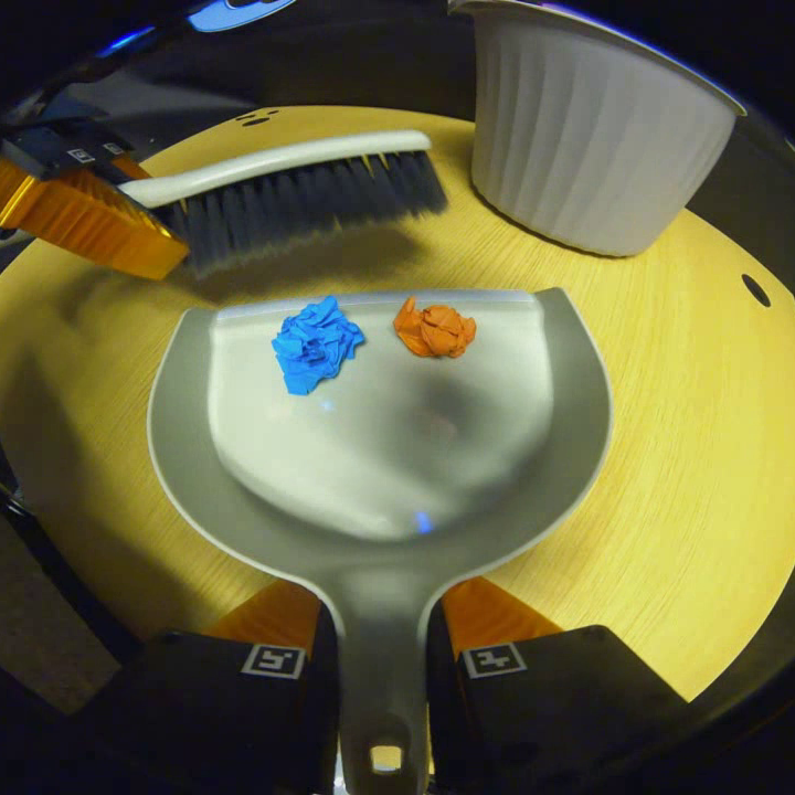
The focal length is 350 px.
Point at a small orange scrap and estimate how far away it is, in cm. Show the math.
Location: (434, 329)
Edges: (394, 319), (470, 341)
Size in the image = sqrt((470 - 394)^2 + (341 - 319)^2) = 79 px
True size ≈ 4.1 cm
Depth = focal length * true size / size in the image = 350 * 4.1 / 79 = 18.2 cm
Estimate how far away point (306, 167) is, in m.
0.120
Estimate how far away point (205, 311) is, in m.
0.182
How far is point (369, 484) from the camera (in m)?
0.165
